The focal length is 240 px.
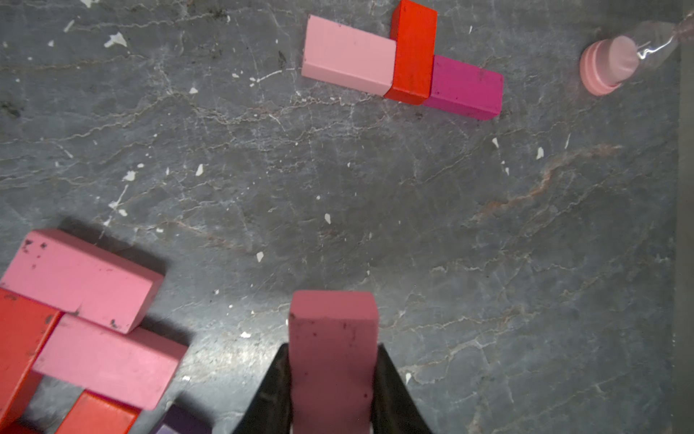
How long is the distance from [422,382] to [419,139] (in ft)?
0.566

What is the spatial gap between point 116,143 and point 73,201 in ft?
0.124

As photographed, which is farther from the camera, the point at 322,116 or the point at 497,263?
the point at 497,263

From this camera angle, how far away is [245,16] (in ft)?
0.510

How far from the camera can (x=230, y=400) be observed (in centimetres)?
15.4

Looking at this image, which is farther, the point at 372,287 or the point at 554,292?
the point at 554,292

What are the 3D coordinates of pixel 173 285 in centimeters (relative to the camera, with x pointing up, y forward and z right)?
(-3.8, 14.7, -9.7)

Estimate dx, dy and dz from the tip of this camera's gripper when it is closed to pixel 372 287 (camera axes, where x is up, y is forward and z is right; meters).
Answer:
(0.004, 0.080, 0.027)

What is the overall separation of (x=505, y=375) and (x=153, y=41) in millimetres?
339

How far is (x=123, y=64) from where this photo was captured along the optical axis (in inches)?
5.56

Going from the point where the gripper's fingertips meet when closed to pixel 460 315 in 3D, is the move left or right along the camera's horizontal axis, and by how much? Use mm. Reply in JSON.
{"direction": "right", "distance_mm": 99}

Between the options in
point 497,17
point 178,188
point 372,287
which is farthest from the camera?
point 497,17

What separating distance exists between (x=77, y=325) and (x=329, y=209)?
14.6 cm

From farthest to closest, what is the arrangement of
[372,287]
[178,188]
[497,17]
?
[497,17] → [372,287] → [178,188]

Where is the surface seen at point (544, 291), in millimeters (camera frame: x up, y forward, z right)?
(-60, 212, 184)

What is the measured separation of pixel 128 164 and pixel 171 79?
54 mm

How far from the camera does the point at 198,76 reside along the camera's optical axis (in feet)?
0.490

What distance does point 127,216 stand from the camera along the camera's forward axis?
0.142m

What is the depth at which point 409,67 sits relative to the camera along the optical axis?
0.165 metres

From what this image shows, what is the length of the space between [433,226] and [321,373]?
0.468ft

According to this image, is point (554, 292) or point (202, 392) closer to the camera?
point (202, 392)

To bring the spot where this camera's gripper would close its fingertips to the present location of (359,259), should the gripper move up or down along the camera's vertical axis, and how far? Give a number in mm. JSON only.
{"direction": "up", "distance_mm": 23}

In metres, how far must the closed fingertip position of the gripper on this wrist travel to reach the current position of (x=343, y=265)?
0.077

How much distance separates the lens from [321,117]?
0.544 feet

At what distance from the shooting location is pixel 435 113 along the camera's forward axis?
0.185 metres

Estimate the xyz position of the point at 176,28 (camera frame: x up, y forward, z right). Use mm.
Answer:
(107, 147, -95)

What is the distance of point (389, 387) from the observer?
0.232ft
